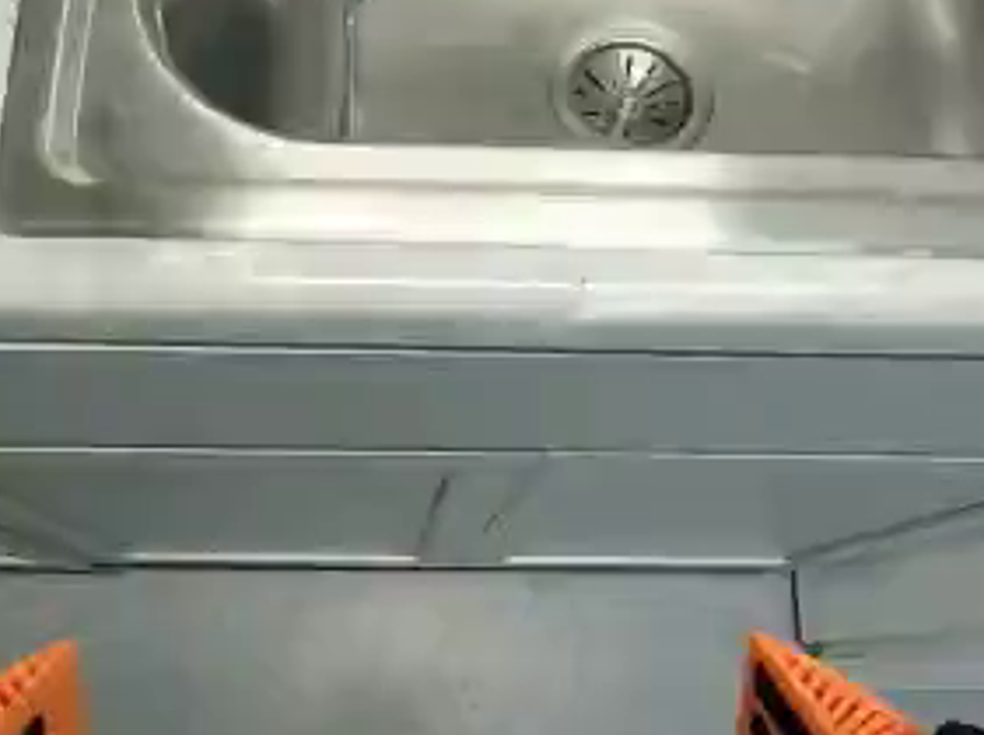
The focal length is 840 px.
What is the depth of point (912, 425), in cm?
41.1
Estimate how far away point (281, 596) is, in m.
1.108
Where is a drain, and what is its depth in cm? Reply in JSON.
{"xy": [625, 96], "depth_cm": 57.2}
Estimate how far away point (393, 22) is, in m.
0.579
